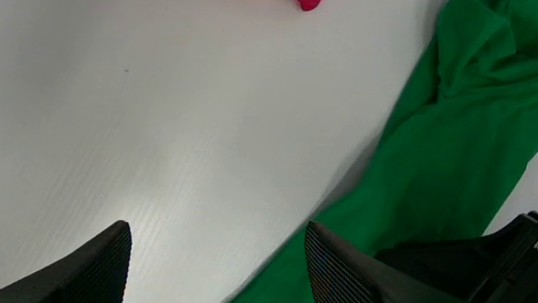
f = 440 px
> Side offset from my fingertips to the green cloth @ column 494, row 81? Report lengths in meters.
Centering the tool tip on the green cloth calls for a sideways translation of 0.243 m right.
